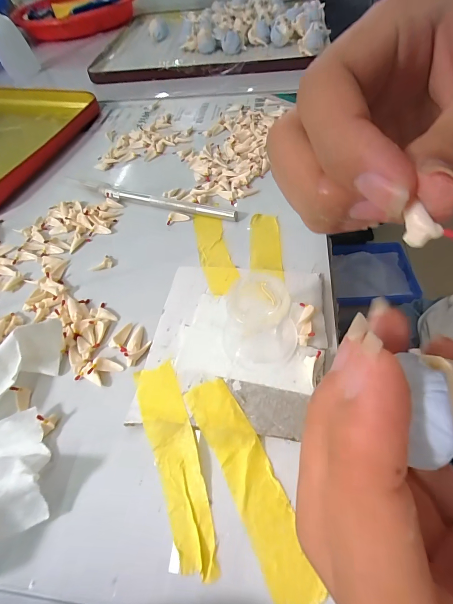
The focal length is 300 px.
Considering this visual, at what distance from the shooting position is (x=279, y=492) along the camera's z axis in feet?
0.418

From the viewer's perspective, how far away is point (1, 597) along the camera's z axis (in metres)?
0.122

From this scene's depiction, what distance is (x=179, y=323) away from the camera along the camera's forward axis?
0.561 ft

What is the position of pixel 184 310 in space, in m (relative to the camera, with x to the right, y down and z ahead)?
(-0.024, 0.004, 0.176)

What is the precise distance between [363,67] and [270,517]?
0.156m

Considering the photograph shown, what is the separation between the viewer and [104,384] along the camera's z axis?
0.161 meters

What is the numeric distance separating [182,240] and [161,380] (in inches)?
3.93

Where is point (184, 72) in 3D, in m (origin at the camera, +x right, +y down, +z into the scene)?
(-0.051, -0.276, 0.352)

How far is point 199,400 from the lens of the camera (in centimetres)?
14.6

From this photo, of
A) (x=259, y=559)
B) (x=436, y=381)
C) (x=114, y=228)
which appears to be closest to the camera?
(x=436, y=381)

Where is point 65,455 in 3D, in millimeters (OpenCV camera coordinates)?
(-73, 69, 145)

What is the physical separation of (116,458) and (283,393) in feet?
0.264

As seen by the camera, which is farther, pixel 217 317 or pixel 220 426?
pixel 217 317

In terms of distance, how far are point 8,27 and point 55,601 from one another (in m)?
0.574

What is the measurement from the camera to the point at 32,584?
12.3 cm

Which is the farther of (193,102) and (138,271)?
(193,102)

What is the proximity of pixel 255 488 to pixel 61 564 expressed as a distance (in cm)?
7.9

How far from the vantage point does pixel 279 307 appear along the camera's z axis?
4.98 inches

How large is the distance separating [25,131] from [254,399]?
0.413 metres

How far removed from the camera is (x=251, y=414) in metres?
0.141

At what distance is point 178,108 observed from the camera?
0.325 metres

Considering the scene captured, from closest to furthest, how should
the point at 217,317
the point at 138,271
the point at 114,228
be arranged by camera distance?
the point at 217,317 → the point at 138,271 → the point at 114,228

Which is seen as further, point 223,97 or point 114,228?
point 223,97
